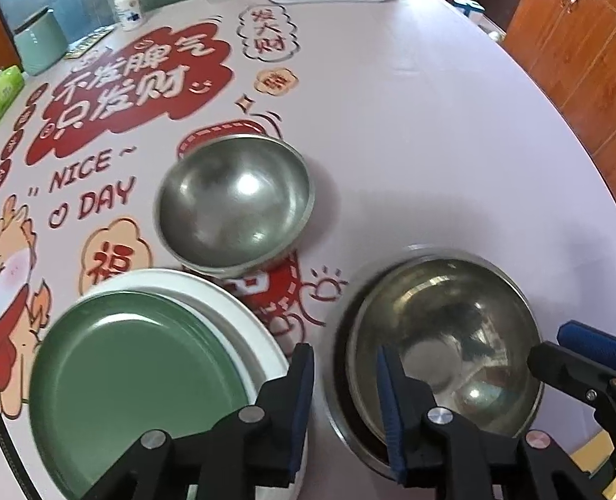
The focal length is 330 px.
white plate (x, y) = (242, 321)
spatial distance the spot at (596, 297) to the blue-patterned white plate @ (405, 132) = no blue-patterned white plate in this image
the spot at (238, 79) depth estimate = 354 millimeters
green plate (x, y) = (130, 384)
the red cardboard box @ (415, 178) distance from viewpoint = no red cardboard box in this image
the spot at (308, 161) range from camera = 295 millimeters
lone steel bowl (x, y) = (236, 202)
